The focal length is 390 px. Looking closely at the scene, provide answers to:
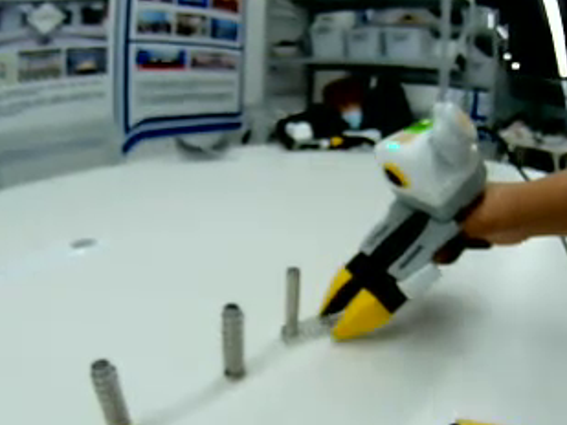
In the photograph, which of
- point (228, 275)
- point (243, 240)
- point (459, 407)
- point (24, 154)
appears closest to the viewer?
point (459, 407)

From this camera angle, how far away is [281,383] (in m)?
0.25

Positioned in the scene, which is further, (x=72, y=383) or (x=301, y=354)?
(x=301, y=354)

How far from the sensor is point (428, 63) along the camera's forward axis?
7.048 feet

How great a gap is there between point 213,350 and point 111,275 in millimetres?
184

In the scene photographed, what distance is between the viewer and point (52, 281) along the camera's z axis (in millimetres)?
381

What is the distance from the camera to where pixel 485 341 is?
29.7cm

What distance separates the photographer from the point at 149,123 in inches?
90.43

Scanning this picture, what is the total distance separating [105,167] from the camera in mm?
1064

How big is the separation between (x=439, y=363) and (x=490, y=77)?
3.48 meters

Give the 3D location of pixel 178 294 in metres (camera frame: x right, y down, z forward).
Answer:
(-0.105, 0.080, 0.373)

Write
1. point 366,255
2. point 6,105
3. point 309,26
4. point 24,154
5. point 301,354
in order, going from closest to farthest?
point 301,354
point 366,255
point 24,154
point 6,105
point 309,26

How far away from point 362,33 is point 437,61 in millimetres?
706

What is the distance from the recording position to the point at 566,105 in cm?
409.9

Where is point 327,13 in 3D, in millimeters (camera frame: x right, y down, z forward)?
(364, -1717, 3024)

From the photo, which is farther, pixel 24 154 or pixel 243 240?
pixel 24 154

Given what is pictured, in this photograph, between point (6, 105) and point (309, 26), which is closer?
point (6, 105)

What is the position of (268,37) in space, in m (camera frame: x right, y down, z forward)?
(-0.120, -1.392, 2.870)

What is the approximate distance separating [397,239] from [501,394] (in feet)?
0.52

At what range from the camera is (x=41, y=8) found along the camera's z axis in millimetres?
1584

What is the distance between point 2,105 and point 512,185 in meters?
2.17

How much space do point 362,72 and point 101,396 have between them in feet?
10.09

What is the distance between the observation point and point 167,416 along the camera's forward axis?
21.6cm
